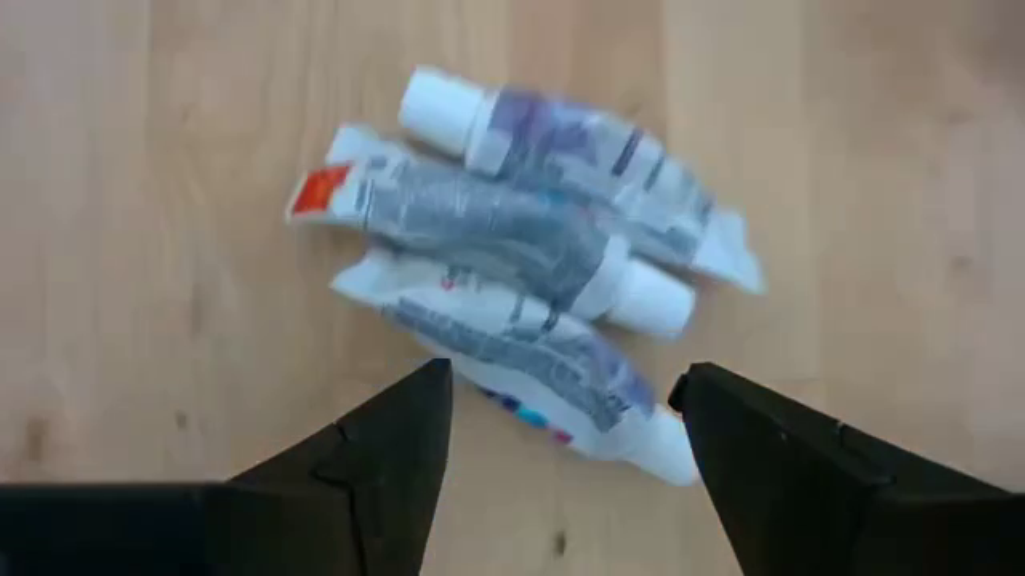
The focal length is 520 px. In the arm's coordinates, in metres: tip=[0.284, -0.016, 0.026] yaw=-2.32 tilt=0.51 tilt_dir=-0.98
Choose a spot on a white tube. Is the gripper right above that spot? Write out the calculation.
White tube: at (529, 352)
Where the gripper would land: (549, 376)
Error right in the image ≈ -0.005 m
Error up in the image ≈ 0.006 m
Image right, in the arm's axes = (cos(yaw), sin(yaw)) = (cos(-2.32), sin(-2.32)) = (-0.681, -0.732)
Image up, in the arm's axes = (-sin(yaw), cos(yaw)) = (0.732, -0.681)
Move = error right × image right + error up × image up = -0.005 × (-0.681, -0.732) + 0.006 × (0.732, -0.681) = (0.008, 0.000) m
Goal = tip + move = (0.284, -0.016) + (0.008, 0.000) = (0.292, -0.016) m
Length of the move = √(0.008² + 0.000²) = 0.008 m
Lined up (within 0.02 m)? 0.008 < 0.02, so yes
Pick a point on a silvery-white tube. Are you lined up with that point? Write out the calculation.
Silvery-white tube: at (492, 226)
Where the gripper would land: (549, 376)
Error right in the image ≈ -0.016 m
Error up in the image ≈ 0.035 m
Image right, in the arm's axes = (cos(yaw), sin(yaw)) = (cos(-2.32), sin(-2.32)) = (-0.681, -0.732)
Image up, in the arm's axes = (-sin(yaw), cos(yaw)) = (0.732, -0.681)
Move = error right × image right + error up × image up = -0.016 × (-0.681, -0.732) + 0.035 × (0.732, -0.681) = (0.037, -0.012) m
Goal = tip + move = (0.284, -0.016) + (0.037, -0.012) = (0.321, -0.028) m
Length of the move = √(0.037² + (-0.012)²) = 0.039 m
Lined up (within 0.02 m)? 0.039 ≥ 0.02, so no
